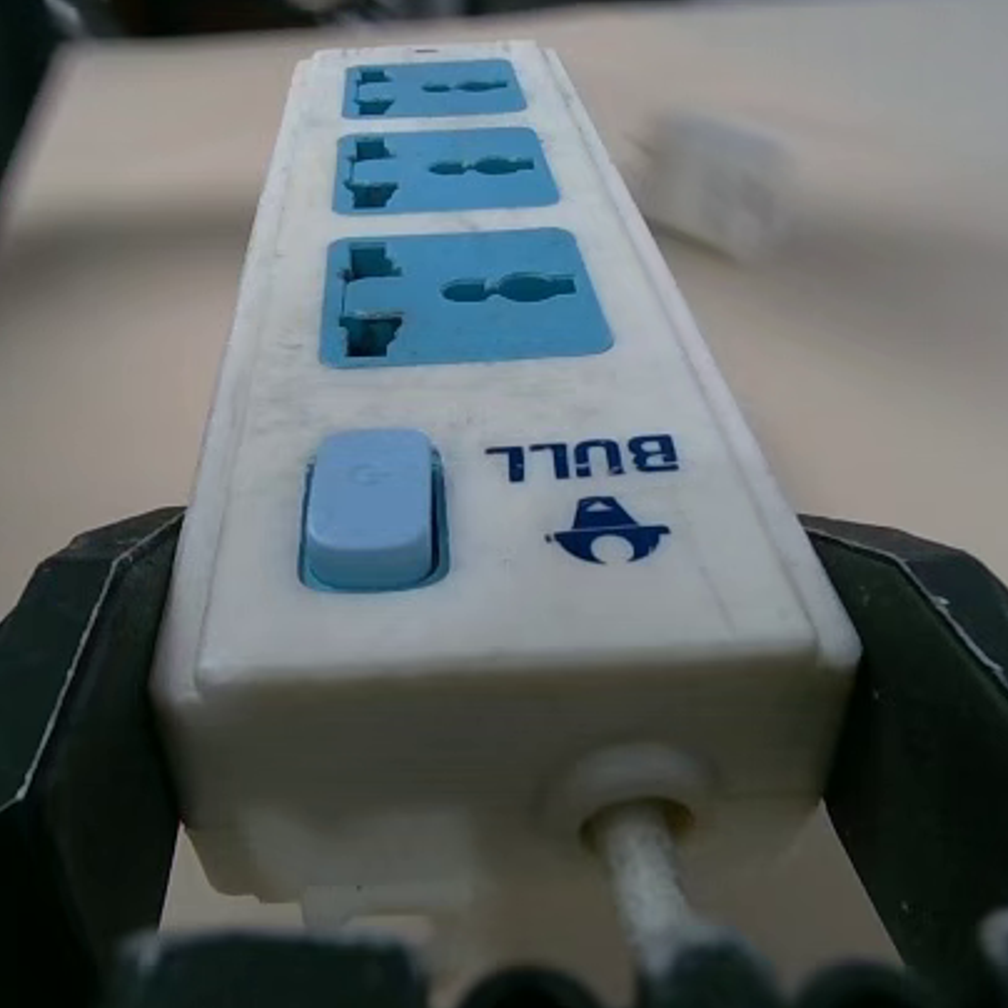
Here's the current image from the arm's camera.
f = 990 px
(1) Do you know how wide the small blue switch is (centimeters)? No need to be exact.
Solution: 1 cm
